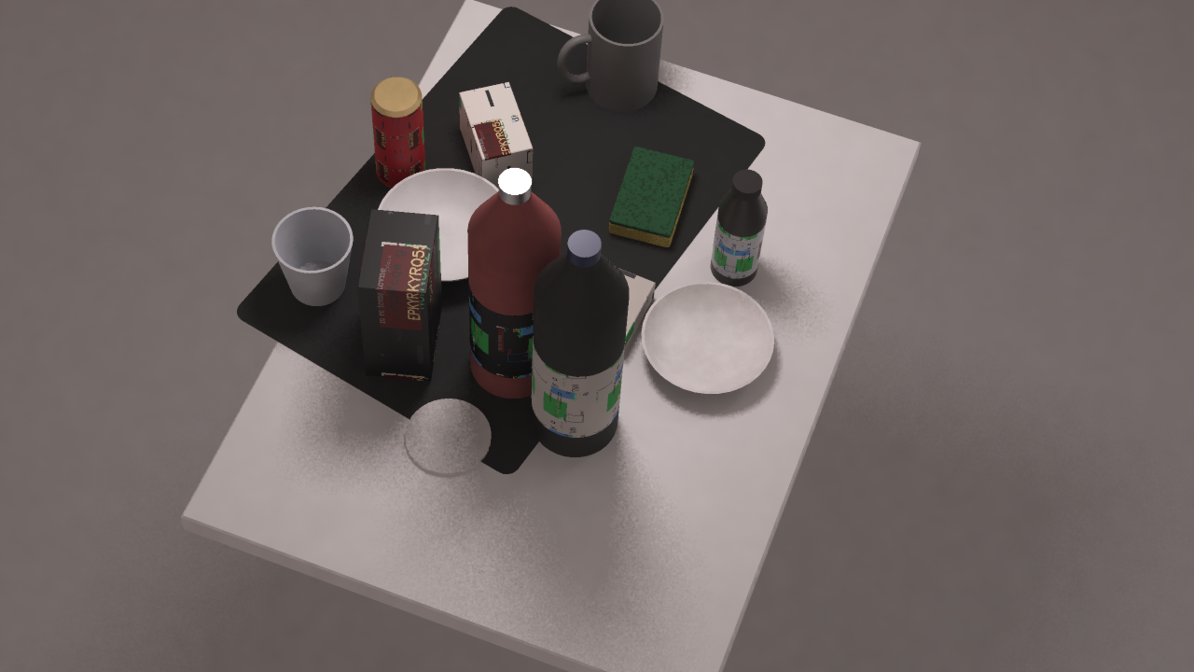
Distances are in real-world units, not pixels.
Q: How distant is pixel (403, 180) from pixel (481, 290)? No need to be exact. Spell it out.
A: twenty-nine centimetres
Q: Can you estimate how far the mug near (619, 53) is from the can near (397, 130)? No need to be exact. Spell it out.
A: twenty-six centimetres
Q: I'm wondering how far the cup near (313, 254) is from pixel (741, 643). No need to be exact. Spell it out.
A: ninety centimetres
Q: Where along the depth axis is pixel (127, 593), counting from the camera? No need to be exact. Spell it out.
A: two hundred eighty-six centimetres
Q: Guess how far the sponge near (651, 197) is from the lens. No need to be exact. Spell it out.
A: two hundred thirty-three centimetres
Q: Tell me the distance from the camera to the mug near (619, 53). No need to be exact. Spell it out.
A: two hundred thirty-three centimetres
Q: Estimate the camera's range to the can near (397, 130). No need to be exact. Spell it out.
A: two hundred twenty-six centimetres
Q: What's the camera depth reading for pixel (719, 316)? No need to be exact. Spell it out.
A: two hundred twenty-seven centimetres
